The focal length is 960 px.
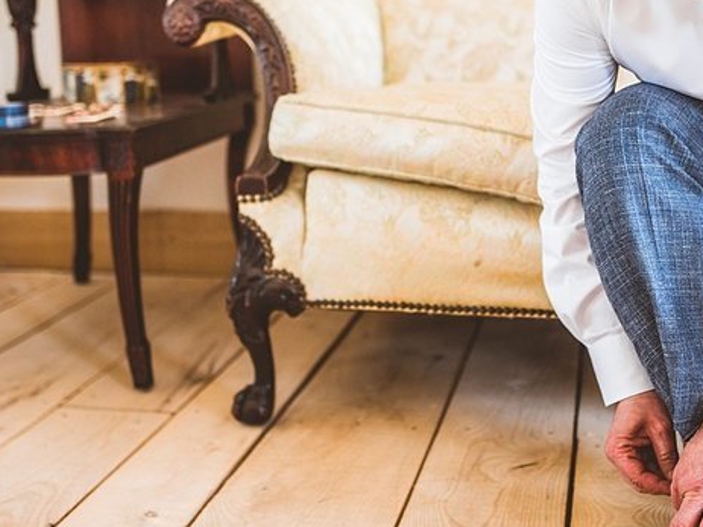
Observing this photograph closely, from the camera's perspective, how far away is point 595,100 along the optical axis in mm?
1092

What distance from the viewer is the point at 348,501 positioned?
49.1 inches

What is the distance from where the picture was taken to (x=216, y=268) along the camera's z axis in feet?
7.72

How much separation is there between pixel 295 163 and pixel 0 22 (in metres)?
1.26

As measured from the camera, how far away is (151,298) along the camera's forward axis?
7.14 feet

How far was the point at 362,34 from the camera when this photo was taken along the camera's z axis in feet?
5.71

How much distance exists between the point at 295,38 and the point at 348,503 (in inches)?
27.0

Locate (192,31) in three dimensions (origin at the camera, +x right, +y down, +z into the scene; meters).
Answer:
(-0.24, -0.35, 1.45)

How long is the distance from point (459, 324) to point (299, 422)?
57cm

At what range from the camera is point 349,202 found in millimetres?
1393

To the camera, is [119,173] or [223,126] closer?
[119,173]

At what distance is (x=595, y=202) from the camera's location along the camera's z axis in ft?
3.33

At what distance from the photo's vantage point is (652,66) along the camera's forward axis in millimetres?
1043

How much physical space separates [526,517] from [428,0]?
1080 mm

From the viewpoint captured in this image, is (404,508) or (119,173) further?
(119,173)

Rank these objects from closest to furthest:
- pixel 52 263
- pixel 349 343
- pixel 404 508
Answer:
pixel 404 508 < pixel 349 343 < pixel 52 263

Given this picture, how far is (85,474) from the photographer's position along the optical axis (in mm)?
1357

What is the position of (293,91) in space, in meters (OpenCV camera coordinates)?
(-0.09, -0.26, 1.45)

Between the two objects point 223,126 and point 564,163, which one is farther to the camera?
point 223,126

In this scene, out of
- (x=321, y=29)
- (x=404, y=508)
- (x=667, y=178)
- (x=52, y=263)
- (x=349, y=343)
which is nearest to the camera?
(x=667, y=178)

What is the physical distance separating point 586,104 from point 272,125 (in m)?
0.50

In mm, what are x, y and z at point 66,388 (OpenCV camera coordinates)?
(-484, 210, 1676)

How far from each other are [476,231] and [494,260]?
0.05m
